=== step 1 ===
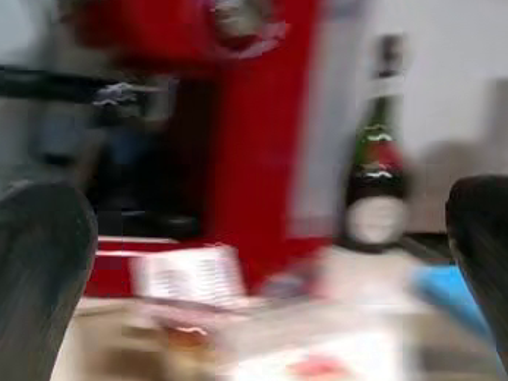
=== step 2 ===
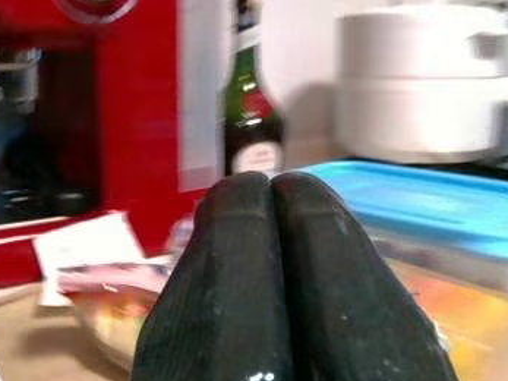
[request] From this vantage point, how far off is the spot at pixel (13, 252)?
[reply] About 0.406 m.
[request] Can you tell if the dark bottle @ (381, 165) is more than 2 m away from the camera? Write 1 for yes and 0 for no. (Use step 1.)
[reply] 0
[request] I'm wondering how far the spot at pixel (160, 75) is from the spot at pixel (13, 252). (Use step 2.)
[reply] About 0.168 m.
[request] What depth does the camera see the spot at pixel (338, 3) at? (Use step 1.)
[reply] About 0.454 m.
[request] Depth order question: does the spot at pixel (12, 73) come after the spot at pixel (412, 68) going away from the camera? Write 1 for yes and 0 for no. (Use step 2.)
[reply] 0
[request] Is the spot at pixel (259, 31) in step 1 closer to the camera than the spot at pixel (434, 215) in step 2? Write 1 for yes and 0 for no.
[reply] 0
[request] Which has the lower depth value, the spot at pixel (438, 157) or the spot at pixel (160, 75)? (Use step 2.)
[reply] The spot at pixel (160, 75).
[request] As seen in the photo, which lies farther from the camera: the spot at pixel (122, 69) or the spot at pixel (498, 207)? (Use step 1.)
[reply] The spot at pixel (122, 69).
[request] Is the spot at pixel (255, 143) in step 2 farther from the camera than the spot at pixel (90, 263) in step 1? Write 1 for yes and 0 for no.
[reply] 1
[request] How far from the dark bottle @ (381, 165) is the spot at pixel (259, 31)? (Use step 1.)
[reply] About 0.282 m.
